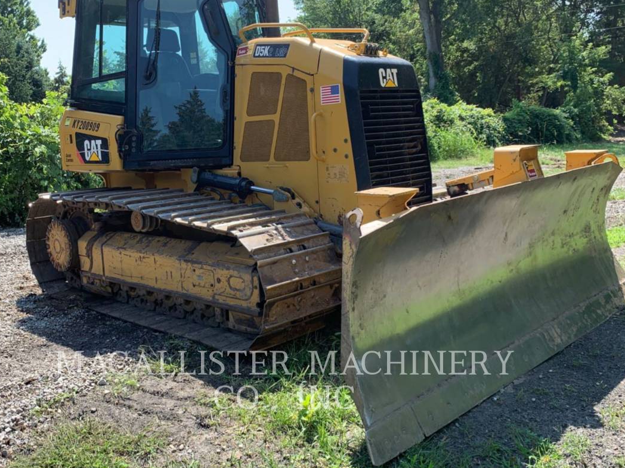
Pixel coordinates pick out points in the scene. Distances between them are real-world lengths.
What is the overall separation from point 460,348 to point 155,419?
1.81 m

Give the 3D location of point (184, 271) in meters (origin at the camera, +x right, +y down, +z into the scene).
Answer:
(-1.01, 0.29, 4.86)

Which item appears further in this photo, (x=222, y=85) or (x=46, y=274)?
(x=46, y=274)

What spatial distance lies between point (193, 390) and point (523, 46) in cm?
3251

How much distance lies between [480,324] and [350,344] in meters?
1.16

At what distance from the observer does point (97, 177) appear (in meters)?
11.3

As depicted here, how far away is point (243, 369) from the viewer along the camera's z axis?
423 cm

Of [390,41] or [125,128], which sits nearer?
[125,128]

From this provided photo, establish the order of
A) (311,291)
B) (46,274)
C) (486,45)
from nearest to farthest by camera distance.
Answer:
(311,291) < (46,274) < (486,45)

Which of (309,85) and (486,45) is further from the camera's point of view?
(486,45)

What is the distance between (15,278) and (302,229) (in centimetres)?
415

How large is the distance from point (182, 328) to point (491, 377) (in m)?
2.33

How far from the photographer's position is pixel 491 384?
3.74 meters

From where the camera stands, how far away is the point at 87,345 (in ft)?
15.7

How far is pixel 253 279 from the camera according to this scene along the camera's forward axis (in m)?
4.35

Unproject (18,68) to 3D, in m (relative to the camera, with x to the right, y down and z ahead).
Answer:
(-14.56, -8.20, 29.75)

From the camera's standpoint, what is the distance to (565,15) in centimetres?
3217

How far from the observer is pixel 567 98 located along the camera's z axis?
27.8m

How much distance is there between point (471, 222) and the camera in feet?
12.5

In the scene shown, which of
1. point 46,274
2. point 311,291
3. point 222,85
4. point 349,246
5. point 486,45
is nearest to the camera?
point 349,246

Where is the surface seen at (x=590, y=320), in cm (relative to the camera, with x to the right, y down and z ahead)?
(200, 62, 468)

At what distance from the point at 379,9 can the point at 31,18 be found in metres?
30.6

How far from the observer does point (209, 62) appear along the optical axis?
537cm
